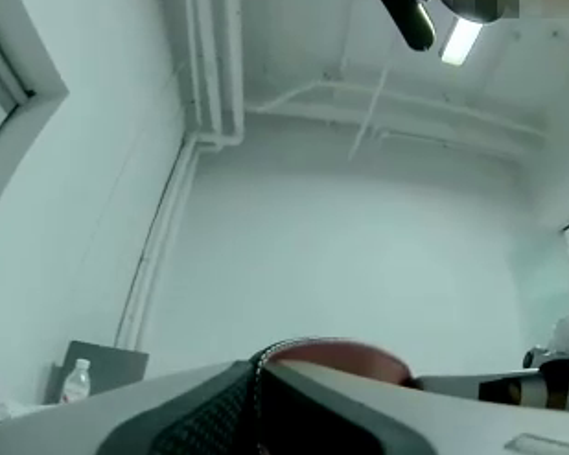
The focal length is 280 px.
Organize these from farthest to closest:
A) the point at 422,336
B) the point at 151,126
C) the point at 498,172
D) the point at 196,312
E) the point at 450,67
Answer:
the point at 498,172 → the point at 450,67 → the point at 422,336 → the point at 196,312 → the point at 151,126

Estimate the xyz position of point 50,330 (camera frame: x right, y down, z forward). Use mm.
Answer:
(-844, 387, 772)

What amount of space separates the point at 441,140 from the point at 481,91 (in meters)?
0.685

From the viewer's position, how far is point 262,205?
226.1 centimetres

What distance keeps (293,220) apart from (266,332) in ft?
2.964

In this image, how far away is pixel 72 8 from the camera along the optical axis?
62.9 centimetres

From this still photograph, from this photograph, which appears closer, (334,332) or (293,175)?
(334,332)

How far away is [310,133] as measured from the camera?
108.30 inches

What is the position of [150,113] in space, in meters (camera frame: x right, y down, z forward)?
(-0.765, -0.670, 1.423)

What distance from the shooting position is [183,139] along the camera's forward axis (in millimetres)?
2086

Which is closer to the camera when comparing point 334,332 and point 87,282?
point 87,282

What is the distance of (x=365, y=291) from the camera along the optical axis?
2.049 m

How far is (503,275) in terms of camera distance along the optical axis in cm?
226.9

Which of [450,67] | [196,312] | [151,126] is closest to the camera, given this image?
[151,126]

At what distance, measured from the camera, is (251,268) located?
6.543 feet

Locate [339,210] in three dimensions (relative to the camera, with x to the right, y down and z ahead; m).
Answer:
(0.467, -0.140, 2.344)

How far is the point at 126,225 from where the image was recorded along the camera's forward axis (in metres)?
1.341

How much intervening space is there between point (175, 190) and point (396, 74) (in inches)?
90.43

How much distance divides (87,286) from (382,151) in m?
2.745

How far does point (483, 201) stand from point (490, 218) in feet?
0.642

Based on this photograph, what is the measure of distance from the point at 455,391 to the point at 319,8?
8.497 ft

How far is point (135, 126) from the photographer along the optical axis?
50.06 inches

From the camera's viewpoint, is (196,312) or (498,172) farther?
(498,172)
